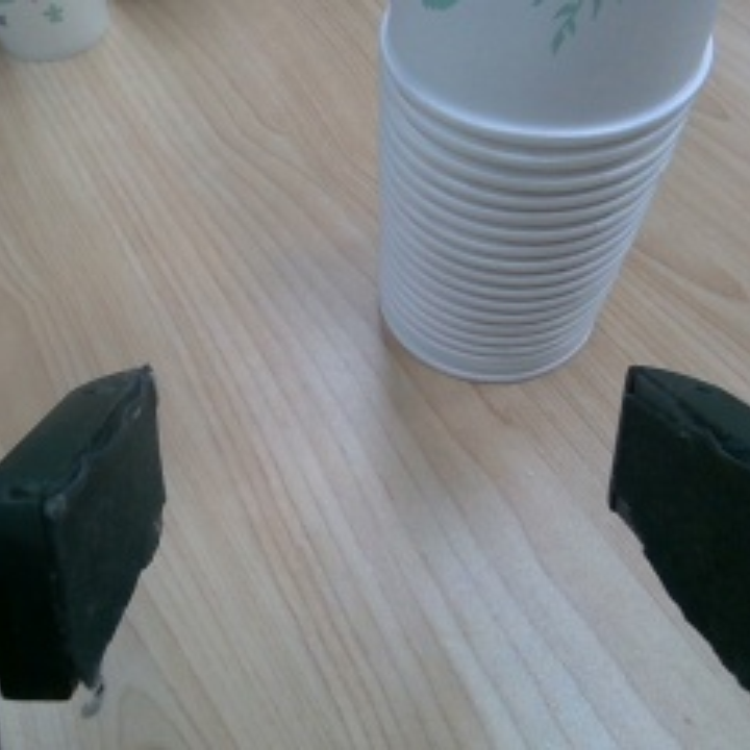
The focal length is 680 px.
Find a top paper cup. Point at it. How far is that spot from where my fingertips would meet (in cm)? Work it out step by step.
Where the fingertips would meet: pixel (386, 414), depth ≈ 11.2 cm
Top paper cup: pixel (570, 67), depth ≈ 12.4 cm
Forward = object depth - fingertip depth = 12.4 - 11.2 = 1.2 cm
Right of the fingertips ≈ 3.5 cm
Down from the fingertips ≈ -6.3 cm
Straight-line distance = √(forward² + right² + down²) = √(1.2² + 3.5² + (-6.3)²) = 7.3 cm
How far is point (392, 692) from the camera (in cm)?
16.9
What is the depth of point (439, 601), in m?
0.180
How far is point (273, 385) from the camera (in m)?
0.218
